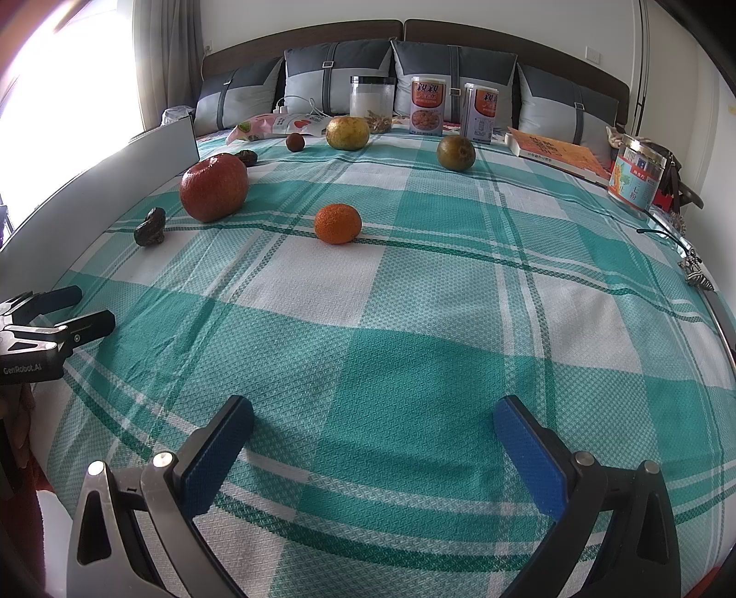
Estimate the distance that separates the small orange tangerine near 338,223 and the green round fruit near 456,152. 20.5 cm
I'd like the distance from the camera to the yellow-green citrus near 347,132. 33.0 cm
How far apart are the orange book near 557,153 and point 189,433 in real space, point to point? 62.4 cm
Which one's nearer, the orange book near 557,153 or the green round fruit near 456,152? the green round fruit
